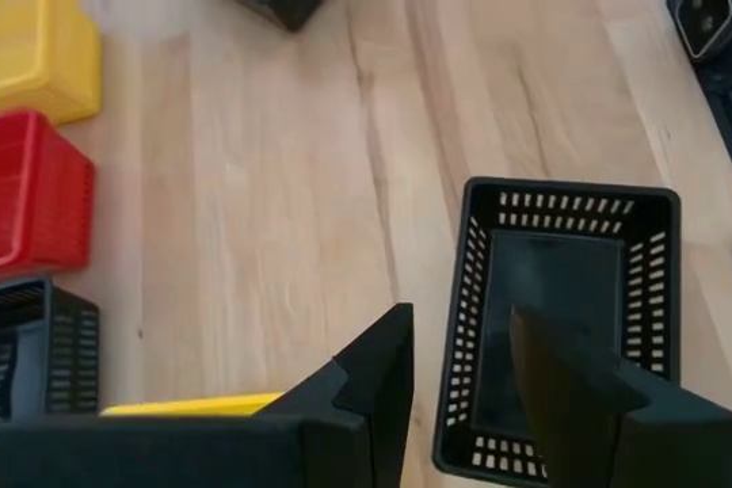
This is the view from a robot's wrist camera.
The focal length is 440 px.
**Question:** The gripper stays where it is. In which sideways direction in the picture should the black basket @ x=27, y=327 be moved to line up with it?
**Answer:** right

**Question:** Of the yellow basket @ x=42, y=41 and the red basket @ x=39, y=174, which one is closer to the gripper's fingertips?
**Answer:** red basket

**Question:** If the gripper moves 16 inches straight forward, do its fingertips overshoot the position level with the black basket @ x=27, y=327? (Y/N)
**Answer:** Y

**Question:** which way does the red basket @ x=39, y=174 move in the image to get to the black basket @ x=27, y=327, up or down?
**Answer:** down

